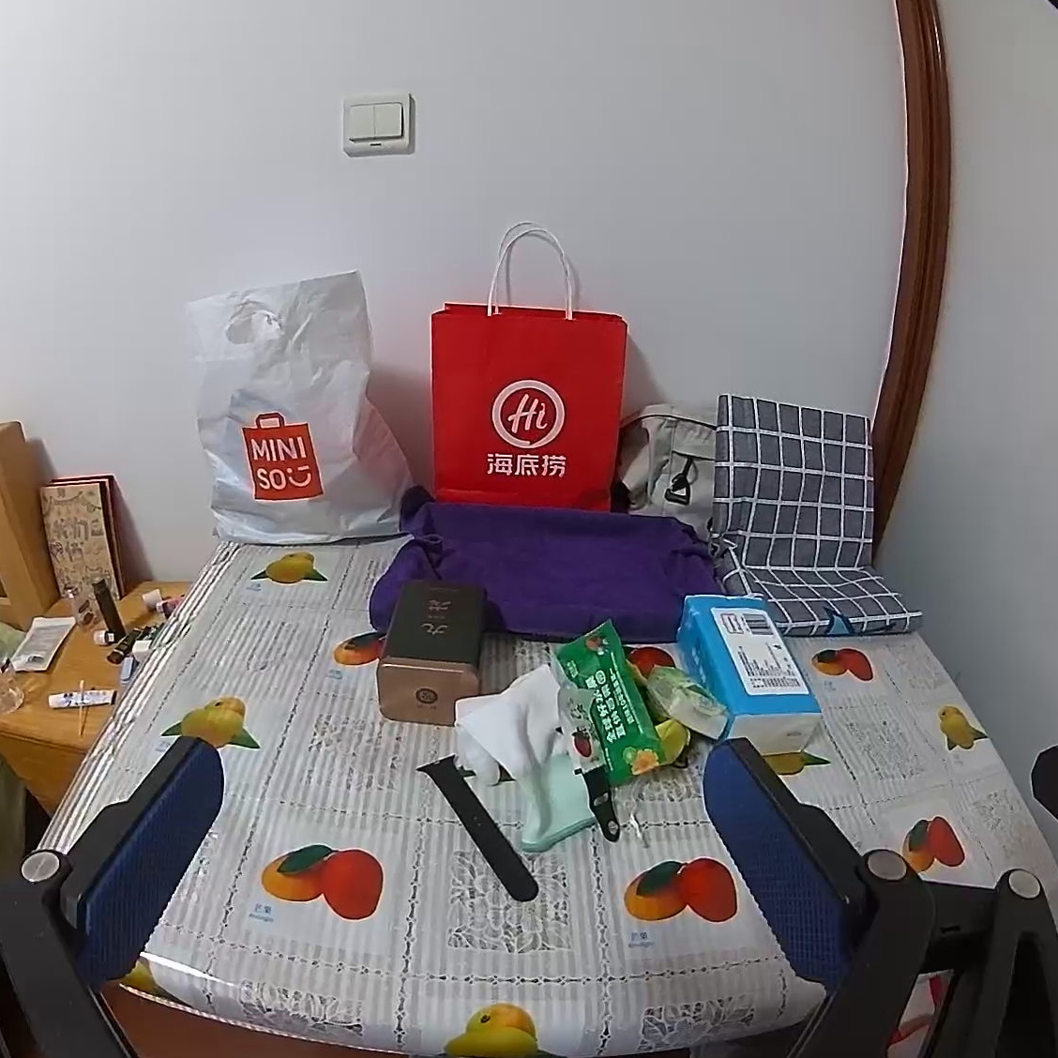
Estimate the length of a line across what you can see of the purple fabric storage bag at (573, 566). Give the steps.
Real size ≈ 35.8 cm
Endpoints: (394, 559), (713, 573)
Size in pixels = sqrt((713 - 394)^2 + (573 - 559)^2) = 319 px
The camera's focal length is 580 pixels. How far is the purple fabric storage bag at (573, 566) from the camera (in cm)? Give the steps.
Distance = focal length * real size / size in pixels = 580 * 35.8 / 319 = 65.1 cm
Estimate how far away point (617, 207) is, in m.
0.625
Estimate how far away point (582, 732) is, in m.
0.398
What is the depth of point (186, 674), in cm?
50.5
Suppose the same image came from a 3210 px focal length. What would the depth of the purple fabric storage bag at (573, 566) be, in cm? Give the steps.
Distance = focal length * real size / size in pixels = 3210 * 35.8 / 319 = 360.2 cm
